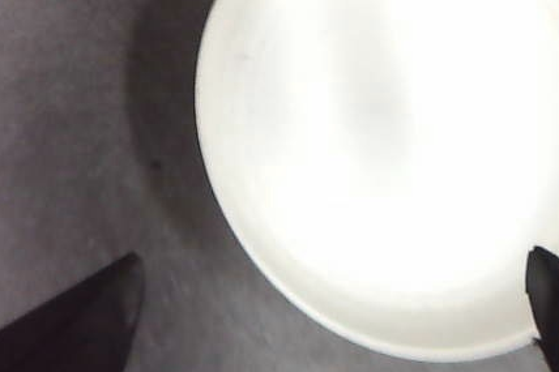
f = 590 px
To center on the white plate seen at [419, 118], the arm must translate right.
